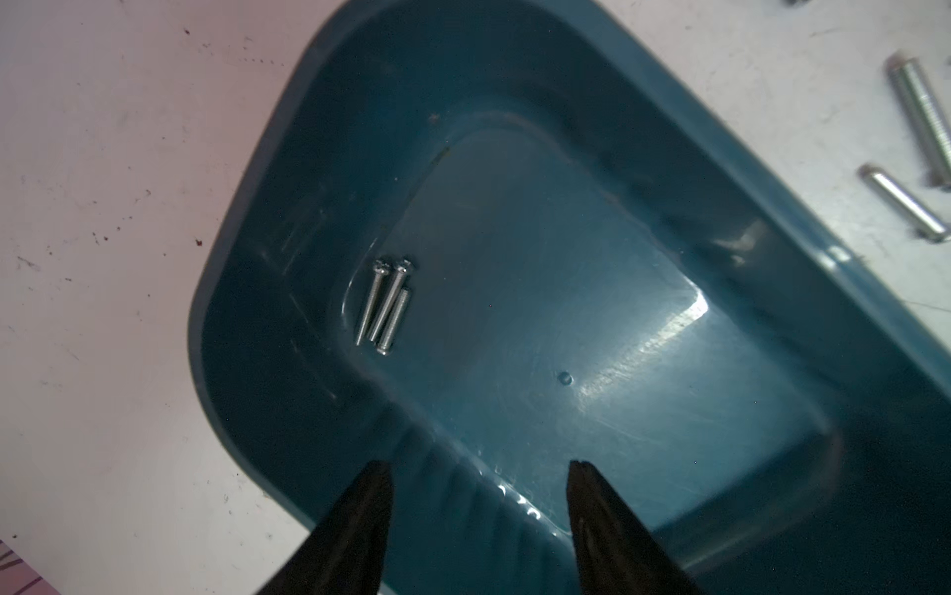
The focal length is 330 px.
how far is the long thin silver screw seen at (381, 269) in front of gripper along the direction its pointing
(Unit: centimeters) About 7.5 cm
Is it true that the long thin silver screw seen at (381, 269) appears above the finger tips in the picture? Yes
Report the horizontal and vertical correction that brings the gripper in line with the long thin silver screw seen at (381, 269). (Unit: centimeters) Left by 4.2 cm and up by 2.9 cm
